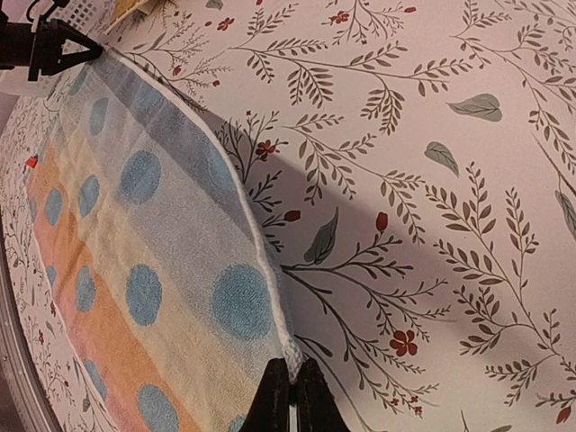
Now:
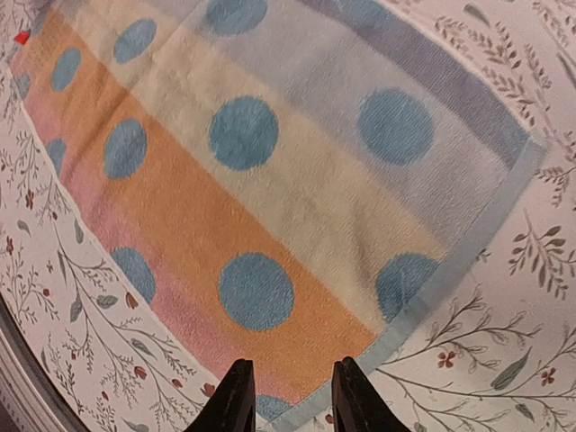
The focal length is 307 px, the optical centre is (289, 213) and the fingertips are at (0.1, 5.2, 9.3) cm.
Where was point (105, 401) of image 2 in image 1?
out of view
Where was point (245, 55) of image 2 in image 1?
[143, 225]
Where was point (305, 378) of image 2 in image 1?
out of view
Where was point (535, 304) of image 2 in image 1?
out of view
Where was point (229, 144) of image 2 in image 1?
[135, 303]
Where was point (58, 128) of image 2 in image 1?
[51, 256]
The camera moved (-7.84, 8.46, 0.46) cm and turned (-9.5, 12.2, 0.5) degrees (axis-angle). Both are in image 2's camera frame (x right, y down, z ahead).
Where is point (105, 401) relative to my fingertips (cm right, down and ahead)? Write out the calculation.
In image 1: out of view, so can't triangulate
Depth: about 19.2 cm
Right of the camera: about -15.4 cm
Down from the camera: about 15.8 cm
Offset = (right, down, depth) - fingertips = (-15.4, 15.8, 19.2) - (0.1, 5.2, 9.3) = (-15.5, 10.6, 9.9) cm
Would closing now pinch that exact spot? no
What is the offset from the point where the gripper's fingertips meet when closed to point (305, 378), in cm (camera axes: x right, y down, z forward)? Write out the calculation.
In image 1: out of view, so can't triangulate
Depth: about 16.4 cm
Right of the camera: about 1.0 cm
Down from the camera: about 9.8 cm
Offset = (right, down, depth) - fingertips = (1.0, 9.8, 16.4) - (0.1, 5.2, 9.3) = (0.9, 4.6, 7.1) cm
Would closing now pinch that exact spot? no
